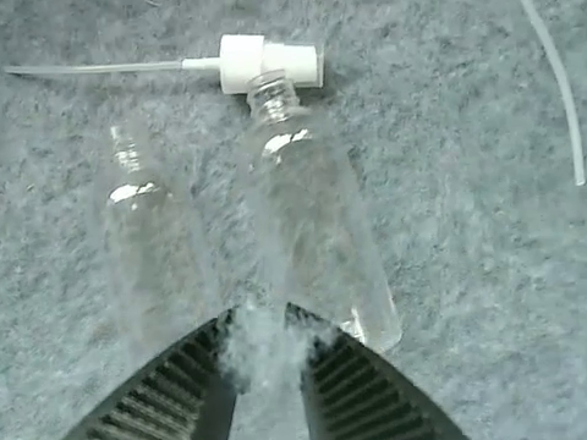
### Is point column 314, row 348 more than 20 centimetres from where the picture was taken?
no

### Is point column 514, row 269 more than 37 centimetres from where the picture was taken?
no

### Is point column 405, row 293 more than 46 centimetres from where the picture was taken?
no

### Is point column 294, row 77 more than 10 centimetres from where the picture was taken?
yes

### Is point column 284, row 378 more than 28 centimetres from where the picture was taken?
no

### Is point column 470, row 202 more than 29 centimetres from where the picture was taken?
no

